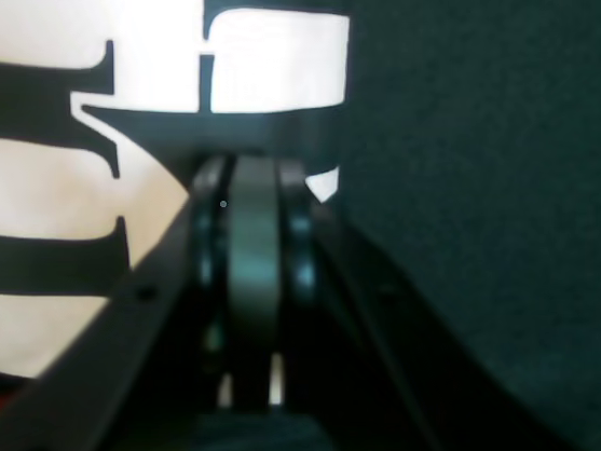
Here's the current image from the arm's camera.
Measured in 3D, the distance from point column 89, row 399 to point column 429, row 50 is 0.12 m.
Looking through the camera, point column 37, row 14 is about 0.13 m away.
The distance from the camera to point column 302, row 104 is 0.14 m.
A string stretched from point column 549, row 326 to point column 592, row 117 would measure 0.06 m.
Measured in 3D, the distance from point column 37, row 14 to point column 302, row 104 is 0.06 m.
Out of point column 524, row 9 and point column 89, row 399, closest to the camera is point column 89, row 399.
